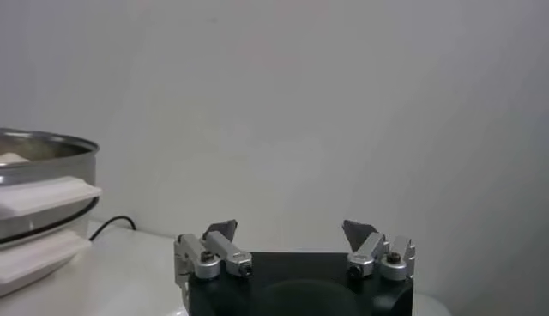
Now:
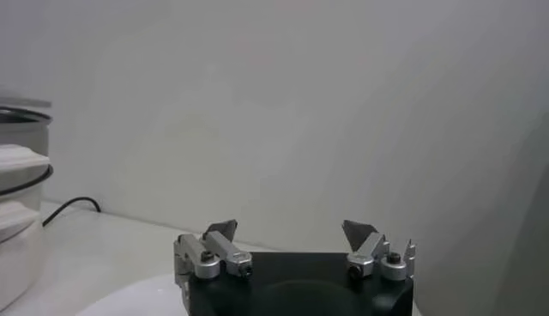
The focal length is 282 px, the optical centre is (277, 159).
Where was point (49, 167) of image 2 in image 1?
[97, 196]
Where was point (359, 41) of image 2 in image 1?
[396, 58]
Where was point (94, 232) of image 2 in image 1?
[132, 251]
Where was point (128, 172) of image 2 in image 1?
[163, 191]
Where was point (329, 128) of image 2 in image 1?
[365, 147]
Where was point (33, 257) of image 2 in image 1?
[81, 281]
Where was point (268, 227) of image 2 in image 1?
[301, 248]
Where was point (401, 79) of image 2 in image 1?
[440, 96]
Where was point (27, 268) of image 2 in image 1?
[77, 292]
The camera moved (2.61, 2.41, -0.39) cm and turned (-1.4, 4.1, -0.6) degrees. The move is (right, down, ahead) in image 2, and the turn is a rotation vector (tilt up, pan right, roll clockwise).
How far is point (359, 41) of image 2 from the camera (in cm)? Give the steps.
Match in image 1: (396, 58)
Lens distortion: small
Corrected for the turn = (396, 58) rotated by (1.4, -4.1, 0.6) degrees = (375, 54)
Parallax in x = 375 − 359 = 16 px
Pixels from centre = 375 − 277 = 98 px
Depth = (focal length × move right − pixels from centre × move ahead) ÷ parallax = (282 × 2.61 − 98 × (-0.39)) ÷ 16 = (736.02 − (-38.22)) ÷ 16 = 774.24 ÷ 16 = 48.4 cm
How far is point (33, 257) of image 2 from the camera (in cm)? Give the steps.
Match in image 1: (81, 281)
Lens distortion: small
Corrected for the turn = (81, 281) rotated by (1.4, -4.1, 0.6) degrees = (50, 277)
Parallax in y = 277 − 257 = 20 px
Pixels from centre = 277 − 159 = 118 px
Depth = (focal length × move down − pixels from centre × move ahead) ÷ parallax = (282 × 2.41 − 118 × (-0.39)) ÷ 20 = (679.62 − (-46.02)) ÷ 20 = 725.64 ÷ 20 = 36.3 cm
